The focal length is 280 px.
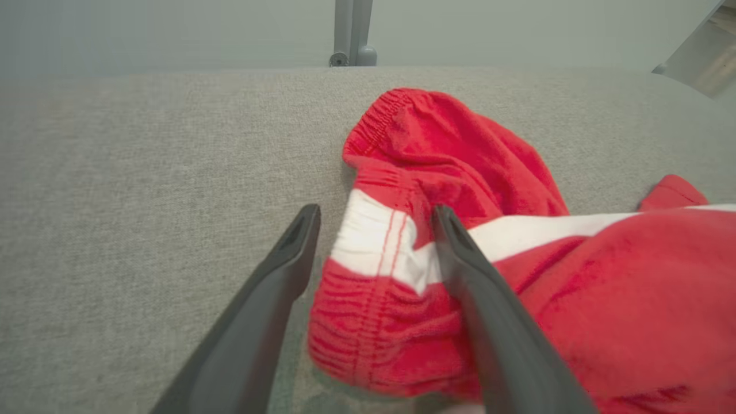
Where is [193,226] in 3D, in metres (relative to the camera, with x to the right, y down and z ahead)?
(-0.074, 0.012, 0.118)

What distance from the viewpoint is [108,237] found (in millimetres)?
110

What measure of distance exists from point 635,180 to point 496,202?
0.127 m

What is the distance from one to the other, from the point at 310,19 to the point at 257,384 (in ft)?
1.686

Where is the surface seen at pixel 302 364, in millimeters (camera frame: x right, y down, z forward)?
(-22, 58, 95)

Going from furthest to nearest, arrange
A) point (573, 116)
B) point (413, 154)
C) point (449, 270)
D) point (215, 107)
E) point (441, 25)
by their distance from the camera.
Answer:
1. point (441, 25)
2. point (573, 116)
3. point (215, 107)
4. point (413, 154)
5. point (449, 270)

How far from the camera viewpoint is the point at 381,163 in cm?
12.8

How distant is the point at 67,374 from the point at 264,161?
107 millimetres

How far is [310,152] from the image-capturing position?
0.502ft

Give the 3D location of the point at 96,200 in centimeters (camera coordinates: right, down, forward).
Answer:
(-11.9, 0.1, 11.8)

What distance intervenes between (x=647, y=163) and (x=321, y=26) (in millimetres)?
466

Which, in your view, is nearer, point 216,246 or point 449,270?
point 449,270

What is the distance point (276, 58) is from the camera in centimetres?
47.7

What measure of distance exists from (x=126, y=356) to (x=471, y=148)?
16.5 centimetres

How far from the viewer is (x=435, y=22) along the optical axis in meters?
0.519

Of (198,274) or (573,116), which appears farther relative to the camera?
(573,116)

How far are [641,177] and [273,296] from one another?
244mm

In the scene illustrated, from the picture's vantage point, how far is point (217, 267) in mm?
110

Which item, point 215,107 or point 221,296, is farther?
point 215,107

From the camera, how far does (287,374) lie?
0.305 ft

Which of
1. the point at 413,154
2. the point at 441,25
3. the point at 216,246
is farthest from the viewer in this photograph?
the point at 441,25

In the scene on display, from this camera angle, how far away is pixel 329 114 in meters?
0.175

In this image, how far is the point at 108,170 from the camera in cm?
12.8
